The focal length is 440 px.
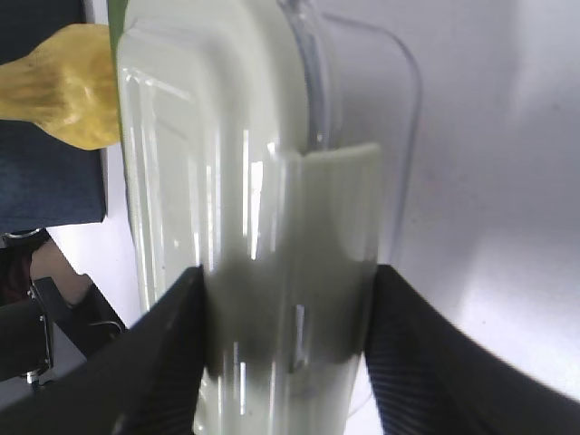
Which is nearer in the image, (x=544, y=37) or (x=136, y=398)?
(x=136, y=398)

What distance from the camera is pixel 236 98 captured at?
9.3cm

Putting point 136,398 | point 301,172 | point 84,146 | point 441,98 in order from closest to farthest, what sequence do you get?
point 136,398 < point 301,172 < point 441,98 < point 84,146

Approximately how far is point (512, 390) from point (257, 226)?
5.4 centimetres

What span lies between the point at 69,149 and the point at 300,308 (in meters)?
0.319

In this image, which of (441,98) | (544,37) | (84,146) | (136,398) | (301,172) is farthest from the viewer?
(84,146)

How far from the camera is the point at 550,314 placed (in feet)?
0.394

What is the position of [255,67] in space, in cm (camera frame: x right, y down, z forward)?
(-0.7, -2.7, 8.9)

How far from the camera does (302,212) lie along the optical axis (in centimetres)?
8.8

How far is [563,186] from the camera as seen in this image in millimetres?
111

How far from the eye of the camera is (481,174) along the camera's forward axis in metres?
0.127

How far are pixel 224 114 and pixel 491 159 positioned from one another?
0.076 meters

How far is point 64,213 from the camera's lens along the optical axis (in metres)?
0.379

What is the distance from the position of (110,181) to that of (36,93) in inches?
5.91

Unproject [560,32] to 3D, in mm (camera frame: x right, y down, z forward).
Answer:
(63, -39, 105)

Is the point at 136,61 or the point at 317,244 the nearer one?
the point at 317,244

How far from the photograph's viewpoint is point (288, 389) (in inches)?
4.12

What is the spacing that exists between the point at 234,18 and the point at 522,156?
0.265 feet

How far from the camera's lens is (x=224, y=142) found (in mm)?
97

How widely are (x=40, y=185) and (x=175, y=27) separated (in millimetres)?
296

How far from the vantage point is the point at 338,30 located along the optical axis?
15.5 cm

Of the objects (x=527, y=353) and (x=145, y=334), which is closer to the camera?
(x=145, y=334)

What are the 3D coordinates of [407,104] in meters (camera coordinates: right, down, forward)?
(0.036, -0.030, 0.141)
